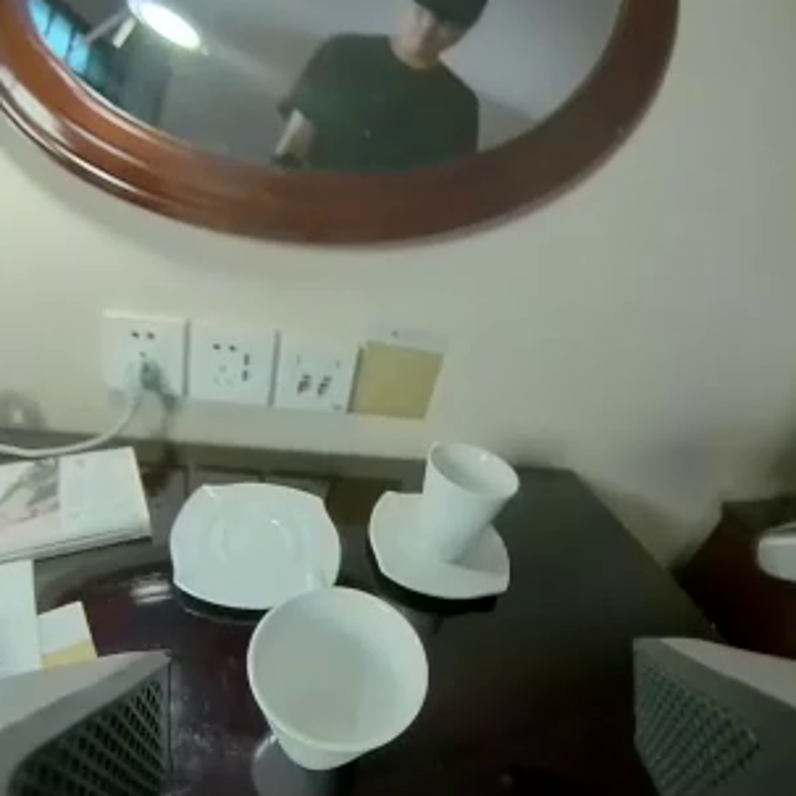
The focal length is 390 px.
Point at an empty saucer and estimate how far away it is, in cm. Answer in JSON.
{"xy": [258, 539], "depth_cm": 33.0}
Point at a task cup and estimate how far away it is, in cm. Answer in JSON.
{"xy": [337, 681], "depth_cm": 20.5}
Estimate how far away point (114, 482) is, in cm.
31.9
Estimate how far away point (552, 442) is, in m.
0.608
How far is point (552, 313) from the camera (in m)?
0.487
